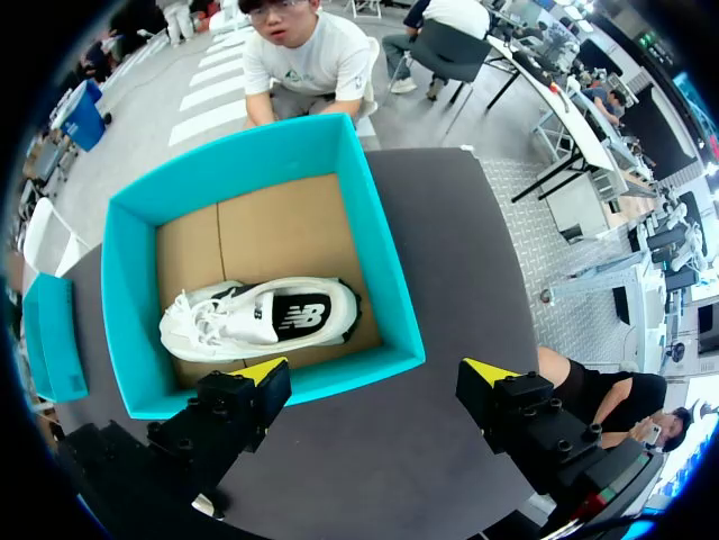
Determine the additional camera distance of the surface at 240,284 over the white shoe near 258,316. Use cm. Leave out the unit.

7.5

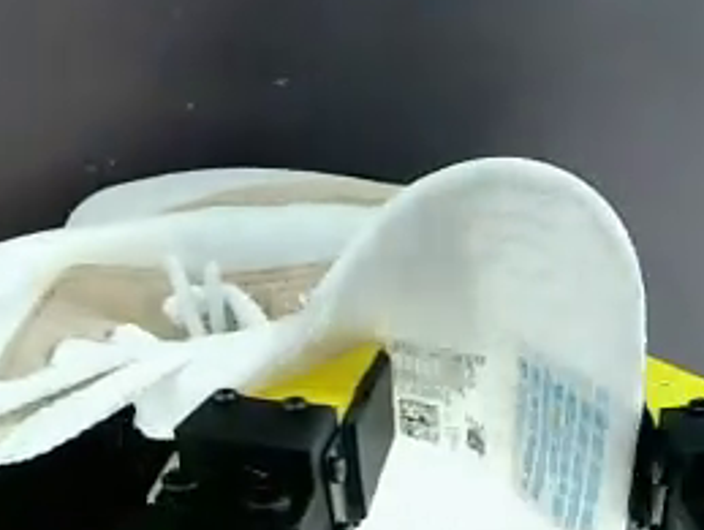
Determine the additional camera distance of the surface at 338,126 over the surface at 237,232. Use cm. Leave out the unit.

3.0

